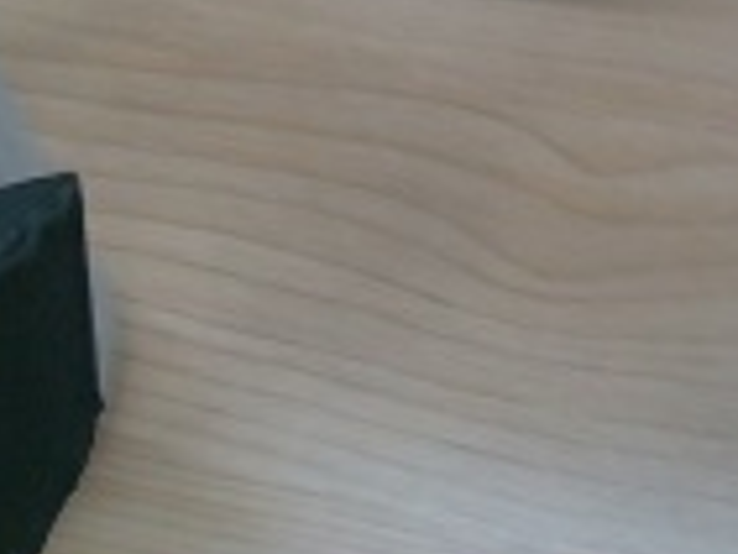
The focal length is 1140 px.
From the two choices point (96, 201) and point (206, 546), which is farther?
point (96, 201)

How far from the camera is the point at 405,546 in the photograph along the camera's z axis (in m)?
0.18

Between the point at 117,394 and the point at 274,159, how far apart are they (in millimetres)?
57

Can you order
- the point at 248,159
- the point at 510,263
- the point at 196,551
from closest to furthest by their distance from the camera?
1. the point at 196,551
2. the point at 510,263
3. the point at 248,159

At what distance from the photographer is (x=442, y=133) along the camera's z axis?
224 mm

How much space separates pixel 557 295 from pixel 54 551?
9.2cm

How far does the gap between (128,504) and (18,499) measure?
0.367 ft

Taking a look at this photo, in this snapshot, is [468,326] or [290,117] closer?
[468,326]

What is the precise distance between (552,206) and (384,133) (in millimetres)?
39

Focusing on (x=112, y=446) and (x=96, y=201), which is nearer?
(x=112, y=446)

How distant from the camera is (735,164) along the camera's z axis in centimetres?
20.6

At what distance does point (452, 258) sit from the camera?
20.6 centimetres

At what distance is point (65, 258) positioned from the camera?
8.6 centimetres

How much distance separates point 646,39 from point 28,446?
7.03 inches

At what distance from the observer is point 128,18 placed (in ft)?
0.87

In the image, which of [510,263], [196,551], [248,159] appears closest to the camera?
[196,551]

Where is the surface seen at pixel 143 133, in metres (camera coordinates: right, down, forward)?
(-0.047, -0.030, 0.240)

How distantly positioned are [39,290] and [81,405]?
13mm

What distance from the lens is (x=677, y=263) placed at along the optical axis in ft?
0.64

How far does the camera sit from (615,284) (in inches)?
7.72

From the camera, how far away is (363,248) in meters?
0.21

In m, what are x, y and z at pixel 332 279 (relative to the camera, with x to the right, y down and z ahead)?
(-0.006, 0.000, 0.208)

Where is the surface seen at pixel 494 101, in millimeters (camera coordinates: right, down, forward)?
(25, -35, 226)
